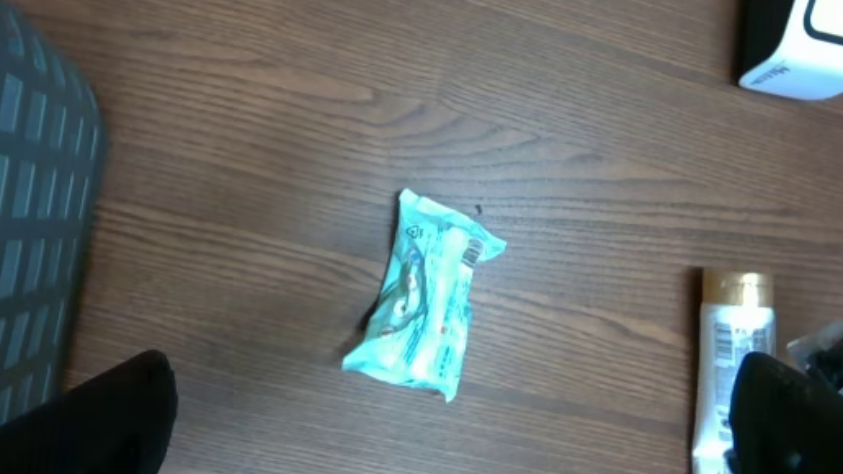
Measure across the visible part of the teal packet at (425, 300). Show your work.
Physical size ≈ 12.4 cm
Opposite edges: (397, 384), (456, 211)
Apparent size = √((456 - 397)² + (384 - 211)²) = 183 px
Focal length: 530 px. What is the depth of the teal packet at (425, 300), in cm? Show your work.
Distance from the camera = focal length · physical size / apparent size = 530 · 12.4 / 183 = 35.9 cm
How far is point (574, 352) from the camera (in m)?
0.402
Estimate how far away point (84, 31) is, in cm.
36.0
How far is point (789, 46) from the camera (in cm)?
39.1
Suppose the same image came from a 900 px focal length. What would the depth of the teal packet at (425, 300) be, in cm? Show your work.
Distance from the camera = focal length · physical size / apparent size = 900 · 12.4 / 183 = 61.0 cm
